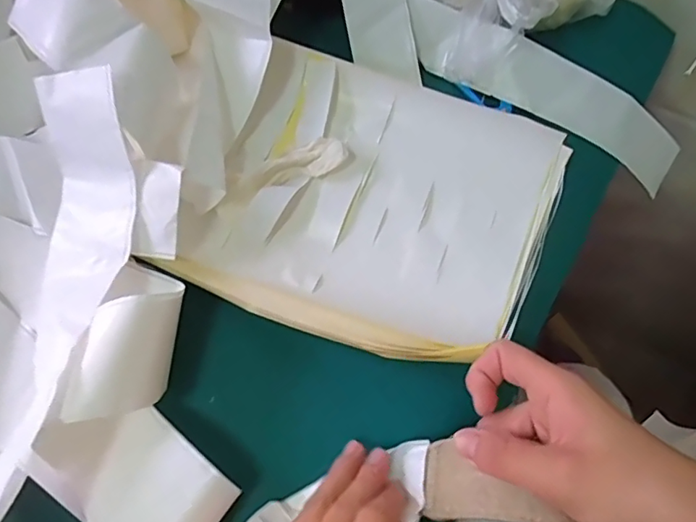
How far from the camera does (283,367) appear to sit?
343 mm

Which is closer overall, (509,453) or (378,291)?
(509,453)

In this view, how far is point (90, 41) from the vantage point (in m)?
0.34

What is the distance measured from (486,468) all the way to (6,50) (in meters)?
0.41

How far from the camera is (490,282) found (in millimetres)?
342

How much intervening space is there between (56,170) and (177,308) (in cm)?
13.4

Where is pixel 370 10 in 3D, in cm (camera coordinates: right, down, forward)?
(1.6, -17.7, 37.9)

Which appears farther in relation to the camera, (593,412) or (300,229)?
(300,229)

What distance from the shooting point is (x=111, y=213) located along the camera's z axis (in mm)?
335

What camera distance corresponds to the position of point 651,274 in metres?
0.78

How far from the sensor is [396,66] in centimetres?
38.6

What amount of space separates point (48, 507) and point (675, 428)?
462 millimetres

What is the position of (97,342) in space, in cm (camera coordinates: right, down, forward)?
(-13.5, 4.4, 29.0)

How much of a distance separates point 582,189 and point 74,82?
335 mm

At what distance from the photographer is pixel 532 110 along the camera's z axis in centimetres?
38.0

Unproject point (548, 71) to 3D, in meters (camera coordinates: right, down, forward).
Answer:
(0.139, -0.132, 0.374)

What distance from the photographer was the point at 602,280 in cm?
88.0

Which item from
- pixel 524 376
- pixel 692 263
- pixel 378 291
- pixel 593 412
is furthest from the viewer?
pixel 692 263

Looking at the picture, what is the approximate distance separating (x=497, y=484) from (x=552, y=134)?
21.6cm

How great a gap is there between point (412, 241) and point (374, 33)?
0.503 ft

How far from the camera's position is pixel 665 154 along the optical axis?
407mm

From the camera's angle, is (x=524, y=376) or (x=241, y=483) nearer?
(x=524, y=376)

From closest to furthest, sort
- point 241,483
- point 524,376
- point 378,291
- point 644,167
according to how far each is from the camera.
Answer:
1. point 524,376
2. point 241,483
3. point 378,291
4. point 644,167
